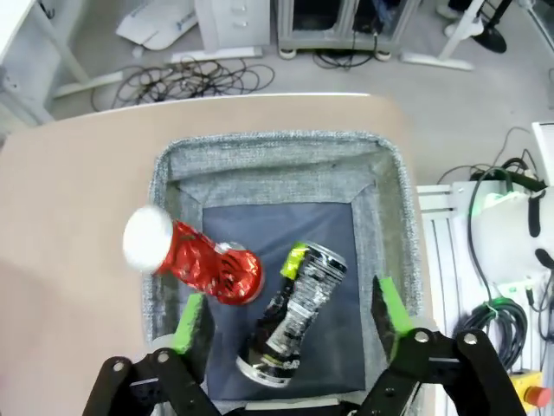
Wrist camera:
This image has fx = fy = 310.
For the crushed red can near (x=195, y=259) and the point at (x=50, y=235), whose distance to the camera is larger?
point at (x=50, y=235)

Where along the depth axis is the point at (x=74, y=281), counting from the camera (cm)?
30.5

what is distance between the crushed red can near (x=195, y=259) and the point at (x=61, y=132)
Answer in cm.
30.9

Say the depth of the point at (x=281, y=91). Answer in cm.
135.3

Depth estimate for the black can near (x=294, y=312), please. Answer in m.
0.261

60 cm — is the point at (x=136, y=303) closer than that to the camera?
Yes

